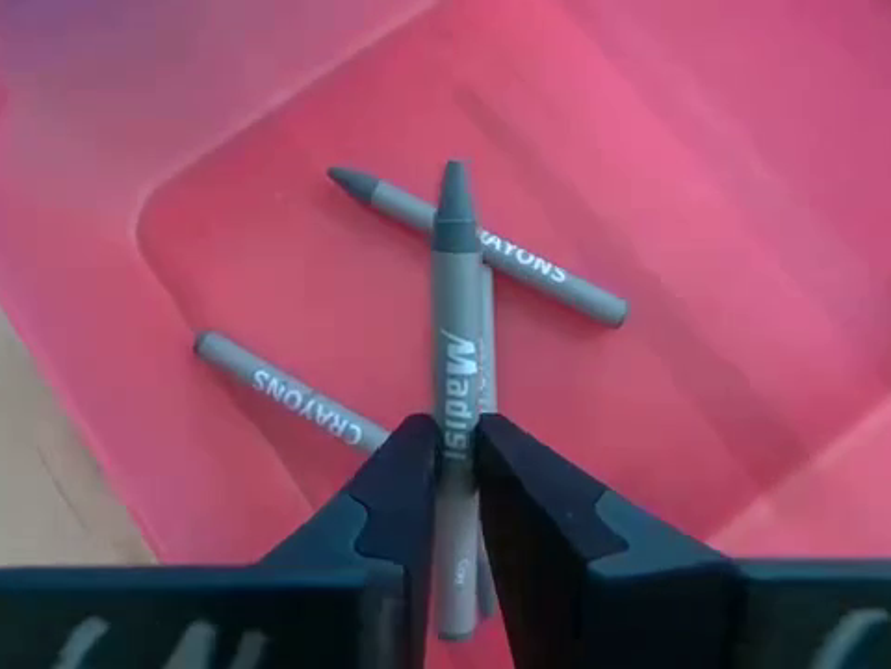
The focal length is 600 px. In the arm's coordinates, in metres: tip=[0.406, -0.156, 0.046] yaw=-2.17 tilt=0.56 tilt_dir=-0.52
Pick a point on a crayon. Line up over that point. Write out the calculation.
Crayon: at (448, 354)
Spot straight below the gripper: (454, 445)
Offset right in the image ≈ -0.002 m
Offset up in the image ≈ 0.014 m
Image right, in the arm's axes = (cos(yaw), sin(yaw)) = (cos(-2.17), sin(-2.17)) = (-0.564, -0.826)
Image up, in the arm's axes = (-sin(yaw), cos(yaw)) = (0.826, -0.564)
Move = offset right × image right + offset up × image up = -0.002 × (-0.564, -0.826) + 0.014 × (0.826, -0.564) = (0.013, -0.006) m
New position = tip + move = (0.406, -0.156) + (0.013, -0.006) = (0.419, -0.162) m
Length of the move = √(0.013² + (-0.006)²) = 0.014 m
Lined up to begin with (within 0.02 m)? 0.014 < 0.02, so yes
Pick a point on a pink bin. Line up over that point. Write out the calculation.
Pink bin: at (21, 168)
Spot straight below the gripper: (454, 445)
Offset right in the image ≈ -0.122 m
Offset up in the image ≈ 0.077 m
Image right, in the arm's axes = (cos(yaw), sin(yaw)) = (cos(-2.17), sin(-2.17)) = (-0.564, -0.826)
Image up, in the arm's axes = (-sin(yaw), cos(yaw)) = (0.826, -0.564)
Move = offset right × image right + offset up × image up = -0.122 × (-0.564, -0.826) + 0.077 × (0.826, -0.564) = (0.132, 0.057) m
New position = tip + move = (0.406, -0.156) + (0.132, 0.057) = (0.538, -0.099) m
Length of the move = √(0.132² + 0.057²) = 0.144 m
Lined up to begin with (within 0.02 m)? 0.144 ≥ 0.02, so no
